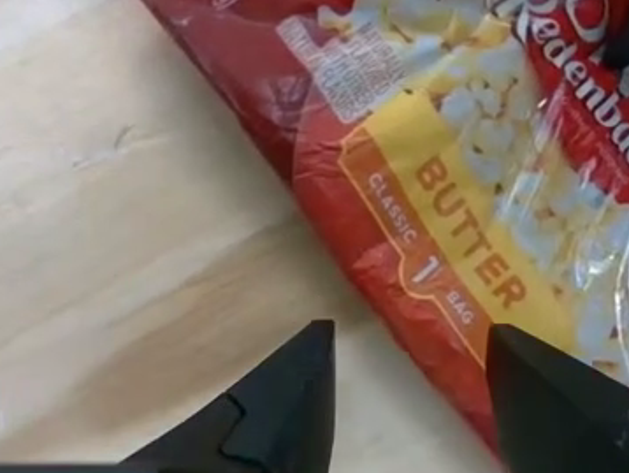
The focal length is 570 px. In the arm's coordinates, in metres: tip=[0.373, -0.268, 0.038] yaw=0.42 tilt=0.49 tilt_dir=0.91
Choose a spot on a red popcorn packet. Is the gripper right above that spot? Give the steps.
Red popcorn packet: pixel (394, 46)
Spot straight below the gripper: (395, 343)
Offset right in the image ≈ 0.001 m
Offset up in the image ≈ 0.059 m
Image right, in the arm's axes = (cos(yaw), sin(yaw)) = (cos(0.42), sin(0.42)) = (0.913, 0.408)
Image up, in the arm's axes = (-sin(yaw), cos(yaw)) = (-0.408, 0.913)
Move = offset right × image right + offset up × image up = 0.001 × (0.913, 0.408) + 0.059 × (-0.408, 0.913) = (-0.023, 0.054) m
Target = tip + move = (0.373, -0.268) + (-0.023, 0.054) = (0.350, -0.214) m
Distance to move = √((-0.023)² + 0.054²) = 0.059 m
Lined up (within 0.02 m)? 0.059 ≥ 0.02, so no
